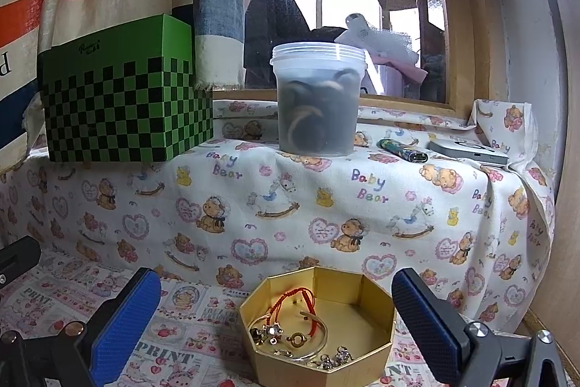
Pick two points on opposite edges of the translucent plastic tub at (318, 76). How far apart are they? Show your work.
True size ≈ 7.6 cm
Edges: (277, 97), (358, 101)
Apparent size = √((358 - 277)² + (101 - 97)²) = 81 px
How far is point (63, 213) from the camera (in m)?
0.284
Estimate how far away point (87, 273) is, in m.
0.264
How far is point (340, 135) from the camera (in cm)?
24.8
